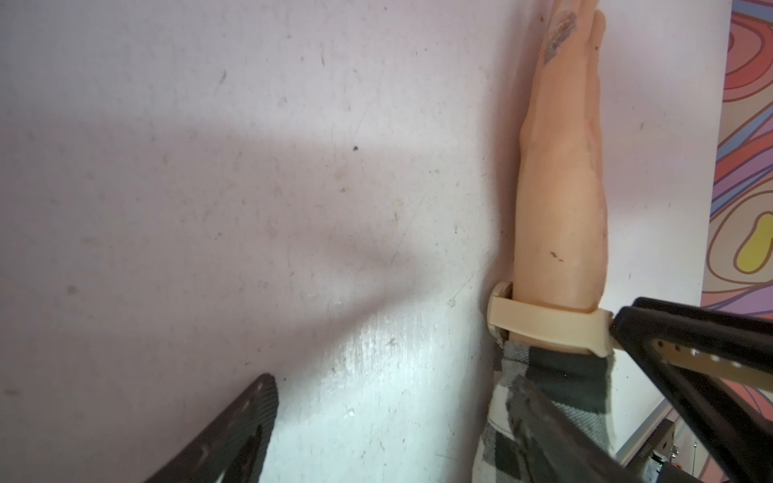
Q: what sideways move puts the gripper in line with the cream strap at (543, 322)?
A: Close to 7.5 centimetres right.
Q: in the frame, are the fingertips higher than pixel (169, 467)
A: Yes.
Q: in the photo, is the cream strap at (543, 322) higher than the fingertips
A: Yes.
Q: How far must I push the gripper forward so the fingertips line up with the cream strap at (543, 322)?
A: Around 3.5 centimetres forward.
